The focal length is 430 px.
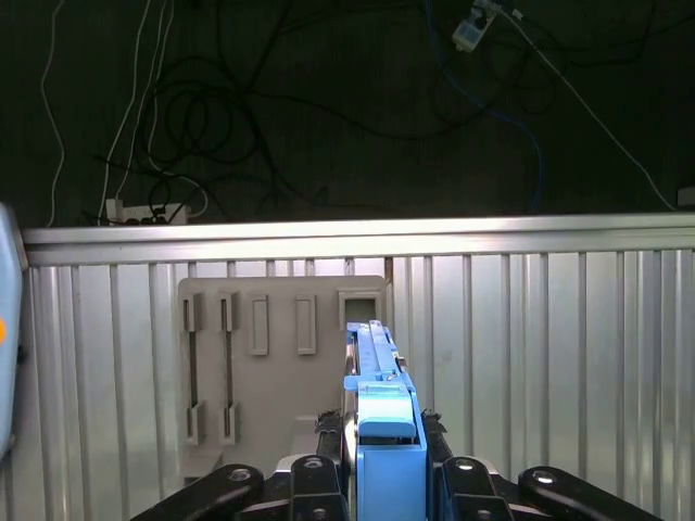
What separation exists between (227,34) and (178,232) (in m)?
1.053

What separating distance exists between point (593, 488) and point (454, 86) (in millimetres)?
1322

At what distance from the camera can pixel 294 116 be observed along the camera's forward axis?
1.255m

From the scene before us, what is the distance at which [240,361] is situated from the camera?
42.8 cm

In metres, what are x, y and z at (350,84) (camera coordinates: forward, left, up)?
(1.253, -0.008, 0.533)

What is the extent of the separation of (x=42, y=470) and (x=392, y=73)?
121.1 cm

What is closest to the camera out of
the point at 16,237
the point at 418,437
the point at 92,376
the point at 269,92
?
the point at 418,437

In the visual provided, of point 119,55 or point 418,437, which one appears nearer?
point 418,437

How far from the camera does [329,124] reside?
1.258m

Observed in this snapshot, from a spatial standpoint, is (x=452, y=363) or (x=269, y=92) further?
(x=269, y=92)

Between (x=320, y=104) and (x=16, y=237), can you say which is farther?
(x=320, y=104)

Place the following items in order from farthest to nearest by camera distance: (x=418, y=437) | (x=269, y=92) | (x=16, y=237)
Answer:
(x=269, y=92) → (x=16, y=237) → (x=418, y=437)

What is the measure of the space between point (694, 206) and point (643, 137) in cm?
24.9

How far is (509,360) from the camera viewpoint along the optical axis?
0.442m

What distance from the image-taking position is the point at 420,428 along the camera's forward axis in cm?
13.3

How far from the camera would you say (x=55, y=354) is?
43.4 centimetres

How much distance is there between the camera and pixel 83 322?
1.422ft

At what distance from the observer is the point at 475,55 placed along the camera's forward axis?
49.44 inches

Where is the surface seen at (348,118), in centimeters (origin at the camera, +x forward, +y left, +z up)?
(125.8, -0.2, 43.2)

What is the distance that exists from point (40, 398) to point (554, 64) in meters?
1.444

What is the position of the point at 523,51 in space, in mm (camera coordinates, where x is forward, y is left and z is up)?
(1258, -522, 634)

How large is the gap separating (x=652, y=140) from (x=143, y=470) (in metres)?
1.527

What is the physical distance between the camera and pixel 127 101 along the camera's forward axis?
1.259 metres
